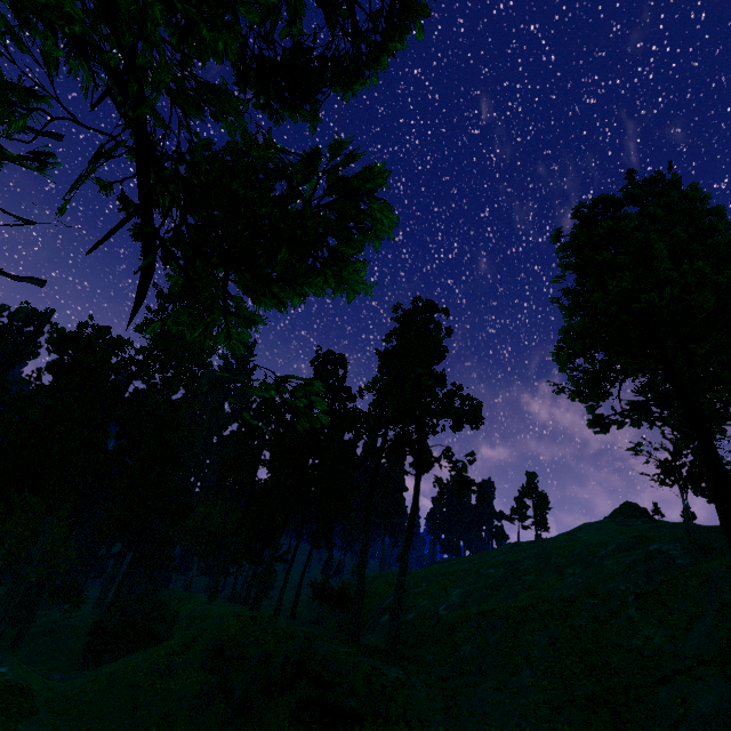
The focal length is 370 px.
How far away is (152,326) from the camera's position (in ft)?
6.61

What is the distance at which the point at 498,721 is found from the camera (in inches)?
784

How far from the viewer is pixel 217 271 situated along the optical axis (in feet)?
8.89

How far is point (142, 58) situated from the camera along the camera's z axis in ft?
5.44

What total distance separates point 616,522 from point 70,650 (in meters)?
77.8

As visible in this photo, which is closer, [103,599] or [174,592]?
[174,592]

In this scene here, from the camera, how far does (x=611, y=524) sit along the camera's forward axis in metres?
54.1

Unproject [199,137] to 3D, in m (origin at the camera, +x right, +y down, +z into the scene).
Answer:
(-1.81, -2.48, 3.98)

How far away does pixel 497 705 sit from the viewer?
21.1m

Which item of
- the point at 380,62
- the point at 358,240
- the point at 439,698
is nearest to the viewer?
the point at 358,240

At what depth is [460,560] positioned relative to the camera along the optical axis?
200ft

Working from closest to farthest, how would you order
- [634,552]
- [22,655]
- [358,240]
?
1. [358,240]
2. [634,552]
3. [22,655]

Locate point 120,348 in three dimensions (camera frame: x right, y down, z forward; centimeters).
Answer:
(-3567, -241, 5322)

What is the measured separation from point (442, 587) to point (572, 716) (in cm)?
2490

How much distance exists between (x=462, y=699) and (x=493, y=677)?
3.81 metres

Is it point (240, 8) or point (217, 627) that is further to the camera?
point (217, 627)

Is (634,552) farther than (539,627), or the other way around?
(634,552)

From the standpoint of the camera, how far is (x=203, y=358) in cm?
5775

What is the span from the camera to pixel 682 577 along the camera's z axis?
2719cm

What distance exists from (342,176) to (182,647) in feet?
128

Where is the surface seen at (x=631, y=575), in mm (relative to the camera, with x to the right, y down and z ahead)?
(21854, 17248, 30078)

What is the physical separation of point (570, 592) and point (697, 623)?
32.4 ft

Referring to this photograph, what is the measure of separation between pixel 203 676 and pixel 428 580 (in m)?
26.8
